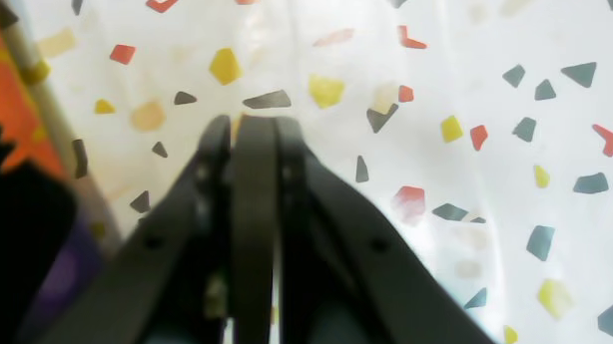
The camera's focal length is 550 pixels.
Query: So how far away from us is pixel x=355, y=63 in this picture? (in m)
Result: 0.194 m
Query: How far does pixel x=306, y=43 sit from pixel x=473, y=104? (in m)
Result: 0.061 m
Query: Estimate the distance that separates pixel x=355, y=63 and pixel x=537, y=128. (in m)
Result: 0.064 m
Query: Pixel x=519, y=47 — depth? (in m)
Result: 0.190 m
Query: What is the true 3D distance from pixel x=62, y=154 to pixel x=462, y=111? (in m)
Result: 0.148 m
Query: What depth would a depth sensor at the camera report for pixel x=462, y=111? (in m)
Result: 0.192 m
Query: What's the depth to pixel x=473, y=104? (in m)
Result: 0.192 m
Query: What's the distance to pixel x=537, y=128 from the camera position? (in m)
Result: 0.191 m
